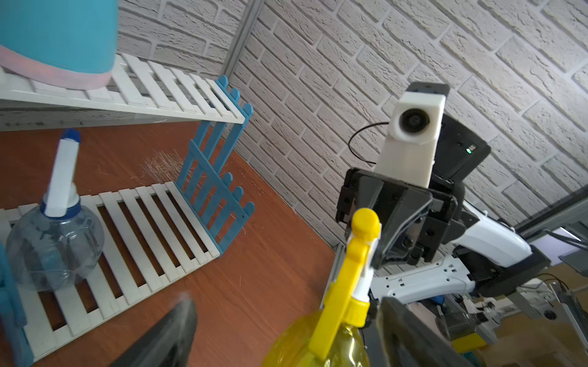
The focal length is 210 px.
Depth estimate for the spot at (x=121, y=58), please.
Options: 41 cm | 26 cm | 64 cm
26 cm
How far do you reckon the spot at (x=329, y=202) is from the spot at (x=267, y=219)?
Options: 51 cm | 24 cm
24 cm
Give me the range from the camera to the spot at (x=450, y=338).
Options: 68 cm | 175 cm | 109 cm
68 cm
